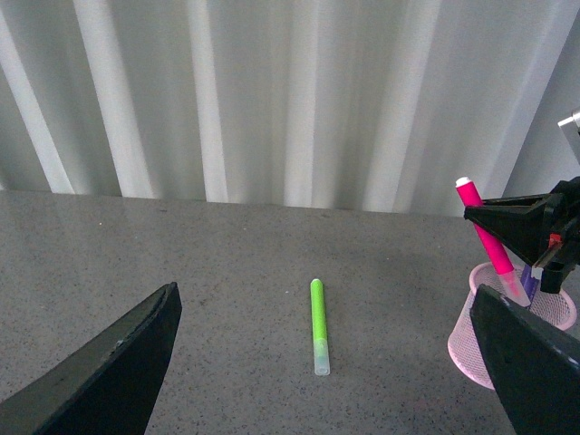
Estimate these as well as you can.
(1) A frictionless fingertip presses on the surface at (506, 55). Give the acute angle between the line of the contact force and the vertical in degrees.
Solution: ~86°
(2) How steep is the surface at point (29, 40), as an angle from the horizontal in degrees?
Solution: ~88°
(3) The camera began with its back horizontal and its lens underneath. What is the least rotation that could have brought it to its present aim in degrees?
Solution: ~59°
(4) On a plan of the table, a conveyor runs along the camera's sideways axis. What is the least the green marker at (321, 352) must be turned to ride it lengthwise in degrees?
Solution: ~89°
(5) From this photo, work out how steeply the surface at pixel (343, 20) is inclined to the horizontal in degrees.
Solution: ~89°
